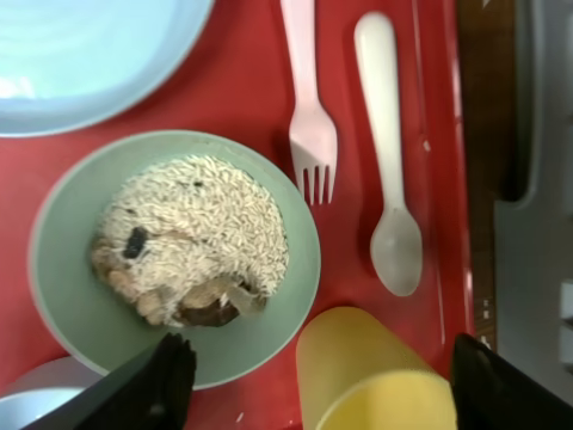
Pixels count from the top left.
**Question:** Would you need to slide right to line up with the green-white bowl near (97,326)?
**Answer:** no

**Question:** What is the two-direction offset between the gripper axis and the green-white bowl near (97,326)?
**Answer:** Move the gripper 10 cm to the left and 5 cm down.

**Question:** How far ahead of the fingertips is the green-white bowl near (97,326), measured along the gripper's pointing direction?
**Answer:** 7 cm along the approach axis.

